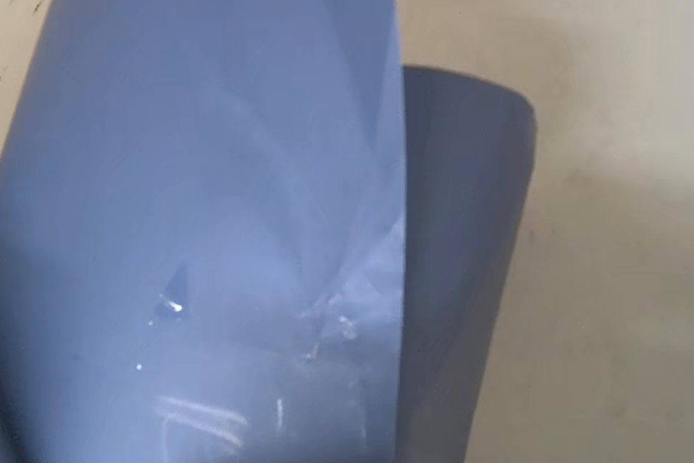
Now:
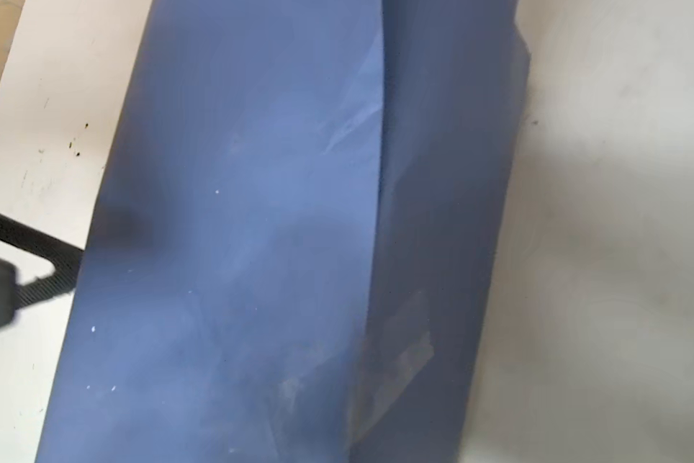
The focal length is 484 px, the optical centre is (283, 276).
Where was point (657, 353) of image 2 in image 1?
out of view
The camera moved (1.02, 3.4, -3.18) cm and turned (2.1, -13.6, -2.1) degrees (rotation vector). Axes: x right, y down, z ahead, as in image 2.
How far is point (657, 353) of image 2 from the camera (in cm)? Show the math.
Match in image 1: out of view, so can't triangulate
Depth by eye ~ 13.1 cm
